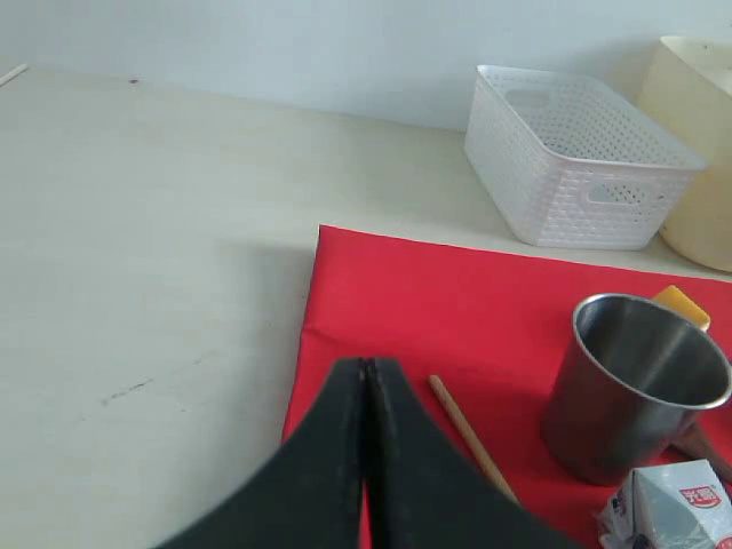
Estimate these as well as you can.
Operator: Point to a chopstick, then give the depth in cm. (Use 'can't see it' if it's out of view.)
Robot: [469, 434], 31.4 centimeters
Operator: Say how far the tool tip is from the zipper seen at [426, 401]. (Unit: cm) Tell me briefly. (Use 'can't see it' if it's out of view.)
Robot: can't see it
